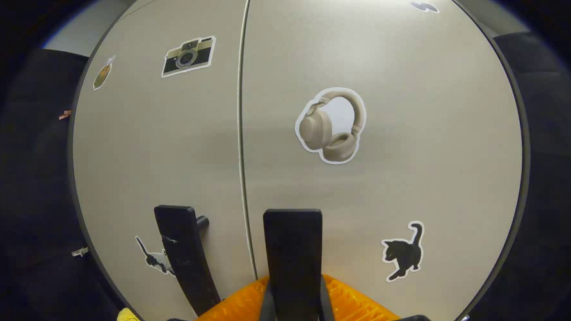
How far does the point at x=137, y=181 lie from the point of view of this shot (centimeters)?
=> 14.2 centimeters.
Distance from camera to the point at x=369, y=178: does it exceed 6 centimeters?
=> yes
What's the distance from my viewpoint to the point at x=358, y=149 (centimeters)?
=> 12.0 centimeters from the camera.
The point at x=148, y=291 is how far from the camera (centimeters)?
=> It's 15.4 centimeters away.
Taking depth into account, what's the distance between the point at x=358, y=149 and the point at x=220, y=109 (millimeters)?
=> Roughly 94 millimeters in a straight line.
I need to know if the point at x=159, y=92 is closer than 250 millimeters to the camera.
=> yes
